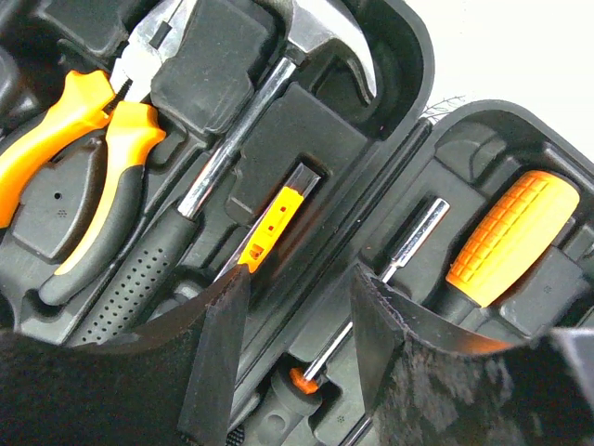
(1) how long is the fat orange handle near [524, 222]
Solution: 2.4 in
